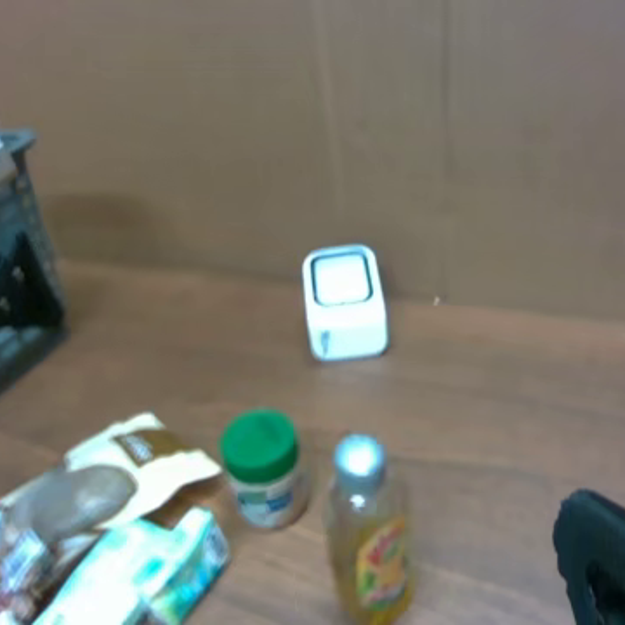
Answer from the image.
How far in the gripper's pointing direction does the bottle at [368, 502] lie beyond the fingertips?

19.5 centimetres.

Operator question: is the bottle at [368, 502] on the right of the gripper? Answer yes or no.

Yes.

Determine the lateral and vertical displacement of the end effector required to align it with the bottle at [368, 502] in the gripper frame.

Right by 4.9 centimetres / down by 18.2 centimetres.

